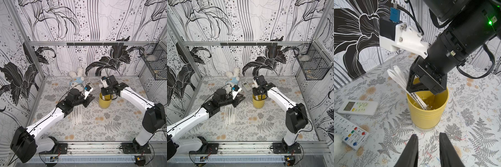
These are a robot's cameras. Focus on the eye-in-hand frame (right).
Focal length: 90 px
Question: Gripper aimed at the straws seen at [399, 78], within 3 centimetres? (yes/no)
Answer: No

Question: What's the approach distance from the fingertips to the straws seen at [399, 78]?
Answer: 13.6 centimetres

